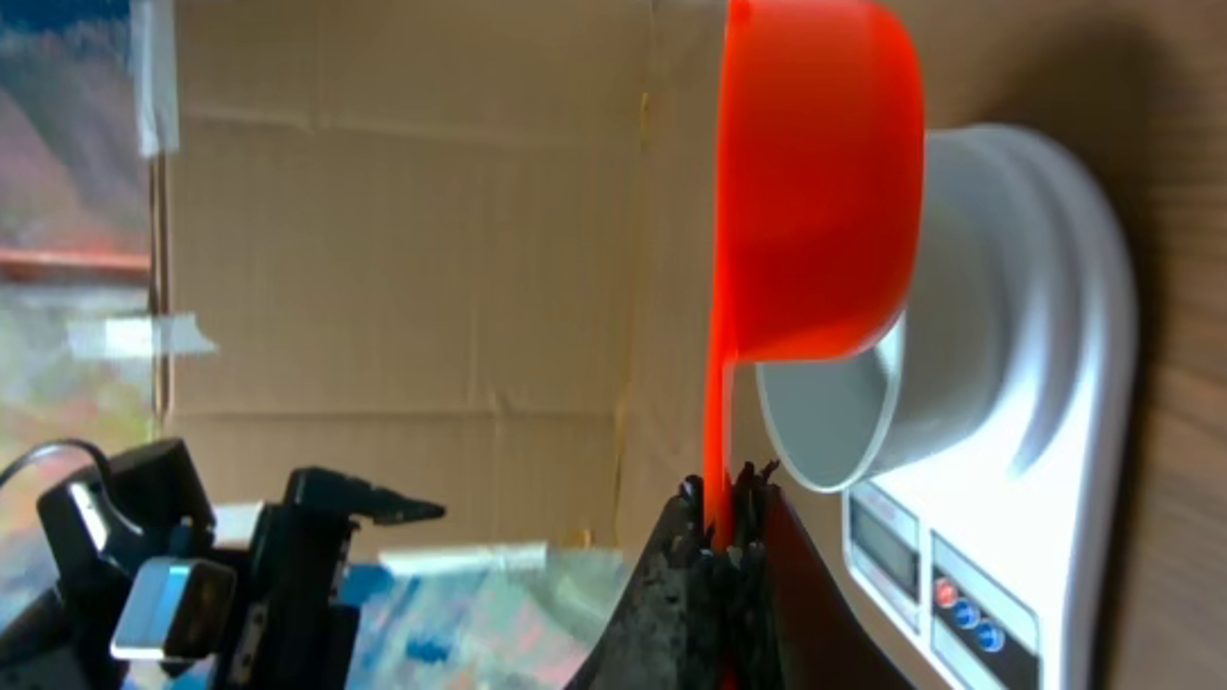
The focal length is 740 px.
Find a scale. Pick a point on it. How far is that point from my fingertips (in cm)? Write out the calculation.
Where the fingertips would meet: at (704, 548), depth ≈ 9.5 cm
Scale: at (956, 426), depth ≈ 23.5 cm
Forward = object depth - fingertip depth = 23.5 - 9.5 = 14.0 cm
Right of the fingertips ≈ 8.1 cm
Down from the fingertips ≈ 1.3 cm
Straight-line distance = √(forward² + right² + down²) = √(14.0² + 8.1² + 1.3²) = 16.2 cm
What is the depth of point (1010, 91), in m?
0.30
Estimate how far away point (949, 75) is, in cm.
34.0
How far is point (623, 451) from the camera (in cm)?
109.0
